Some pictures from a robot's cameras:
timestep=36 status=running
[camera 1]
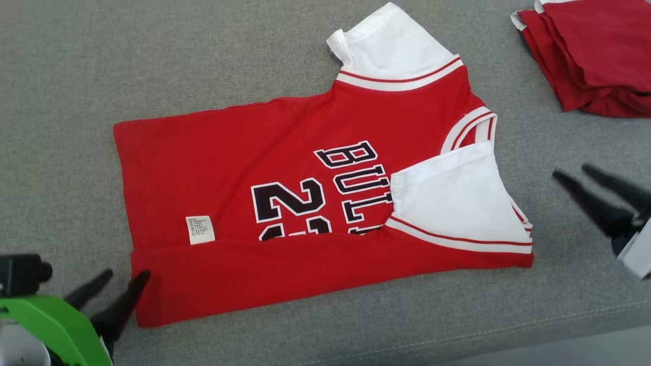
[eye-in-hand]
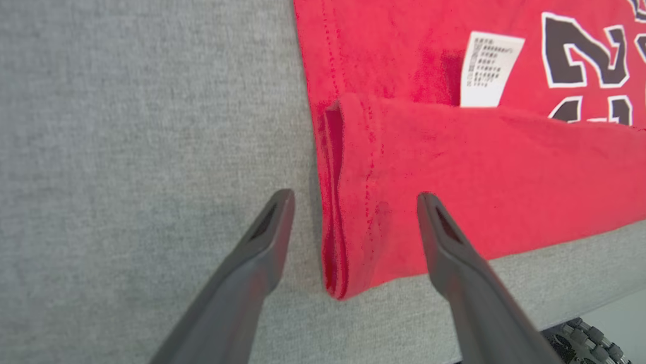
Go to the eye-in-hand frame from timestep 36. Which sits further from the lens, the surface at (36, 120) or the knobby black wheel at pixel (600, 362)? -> the knobby black wheel at pixel (600, 362)
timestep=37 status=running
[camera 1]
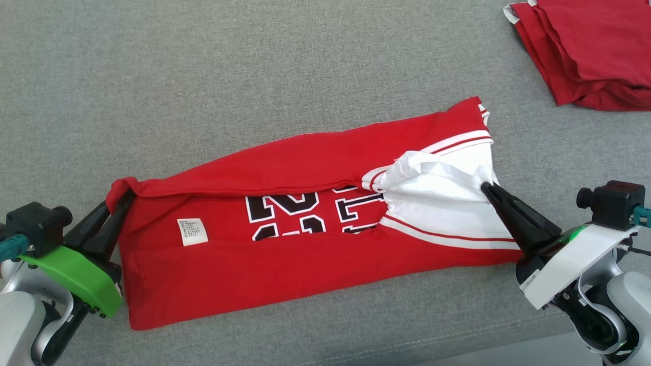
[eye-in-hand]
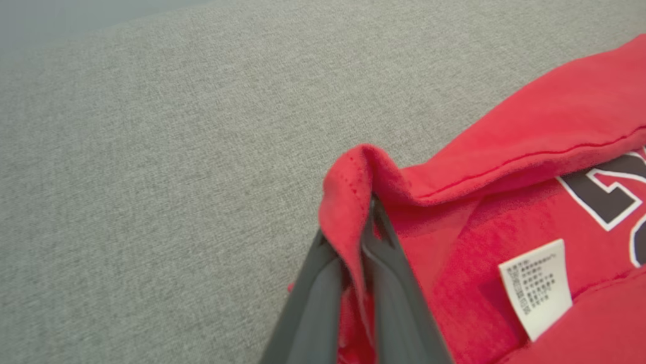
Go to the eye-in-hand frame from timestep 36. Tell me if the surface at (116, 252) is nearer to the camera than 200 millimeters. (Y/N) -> Y
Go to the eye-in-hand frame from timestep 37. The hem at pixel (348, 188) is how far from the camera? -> ~83 millimeters
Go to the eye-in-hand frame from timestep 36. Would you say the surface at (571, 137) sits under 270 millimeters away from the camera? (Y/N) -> Y
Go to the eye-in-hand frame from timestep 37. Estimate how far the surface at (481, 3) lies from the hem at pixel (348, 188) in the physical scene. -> ~262 millimeters
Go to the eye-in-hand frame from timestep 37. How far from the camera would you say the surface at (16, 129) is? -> ~177 millimeters
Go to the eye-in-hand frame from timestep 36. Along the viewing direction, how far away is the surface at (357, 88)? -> ~135 millimeters
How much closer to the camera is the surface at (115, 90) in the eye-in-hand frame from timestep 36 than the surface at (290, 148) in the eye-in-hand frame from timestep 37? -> 46 millimeters
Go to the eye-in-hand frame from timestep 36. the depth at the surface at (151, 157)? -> ~119 millimeters
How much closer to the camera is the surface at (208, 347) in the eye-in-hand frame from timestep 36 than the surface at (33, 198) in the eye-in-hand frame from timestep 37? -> 86 millimeters
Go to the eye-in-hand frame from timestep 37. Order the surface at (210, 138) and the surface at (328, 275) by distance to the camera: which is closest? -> the surface at (328, 275)
